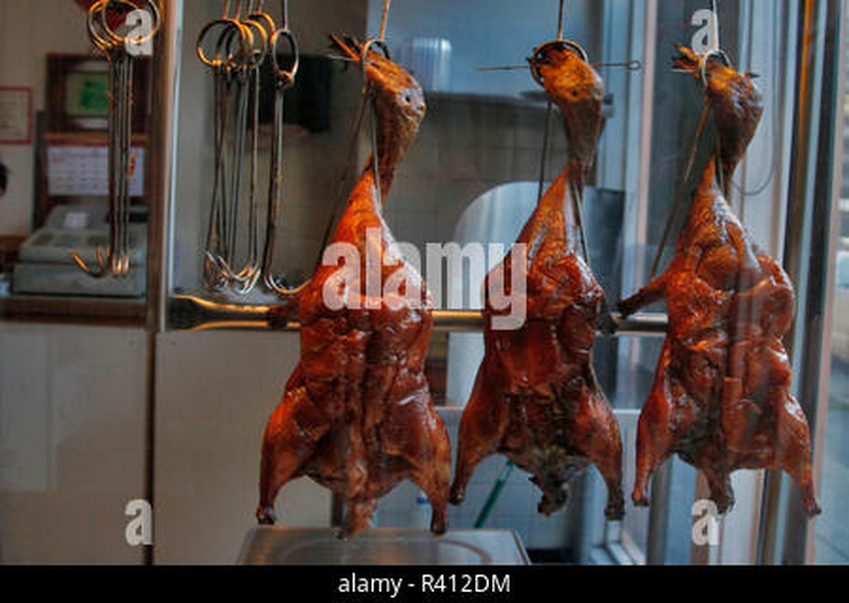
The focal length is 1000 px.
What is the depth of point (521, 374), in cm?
110.4
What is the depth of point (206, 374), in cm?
148.5
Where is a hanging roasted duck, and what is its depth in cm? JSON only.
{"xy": [363, 347], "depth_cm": 103.5}
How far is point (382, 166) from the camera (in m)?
1.09
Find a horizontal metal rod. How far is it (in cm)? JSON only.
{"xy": [263, 319], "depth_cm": 114.2}
